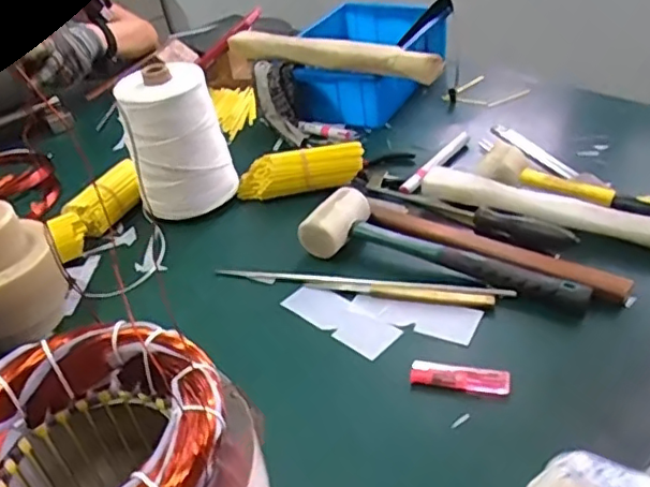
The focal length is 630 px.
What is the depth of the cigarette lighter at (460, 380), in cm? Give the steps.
Opposite edges: (409, 372), (510, 385)
Actual size ≈ 8.3 cm
Apparent size = √((510 − 409)² + (385 − 372)²) = 102 px
Depth = focal length × actual size ÷ apparent size = 630 × 8.3 ÷ 102 = 51.3 cm
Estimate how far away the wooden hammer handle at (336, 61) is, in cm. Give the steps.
Opposite edges: (228, 39), (443, 70)
Actual size ≈ 29.7 cm
Apparent size = √((443 − 228)² + (70 − 39)²) = 217 px
Depth = focal length × actual size ÷ apparent size = 630 × 29.7 ÷ 217 = 86.2 cm
